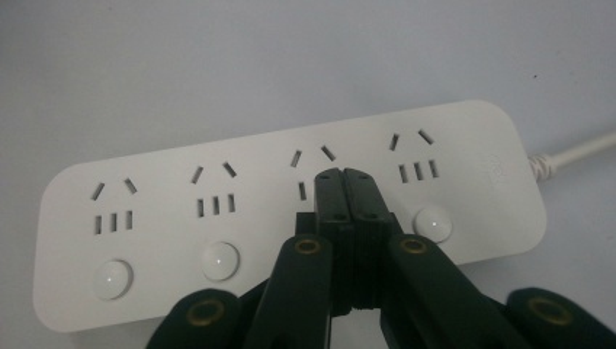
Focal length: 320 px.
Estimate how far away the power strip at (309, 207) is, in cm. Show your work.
True size ≈ 20.0 cm
Edge pixels: (37, 254), (528, 170)
Size in the image = √((528 - 37)² + (254 - 170)²) = 498 px
Depth = focal length × true size / size in the image = 320 × 20.0 / 498 = 12.9 cm
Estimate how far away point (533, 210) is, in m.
0.123
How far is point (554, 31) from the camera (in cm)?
18.0
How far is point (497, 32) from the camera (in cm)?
18.1
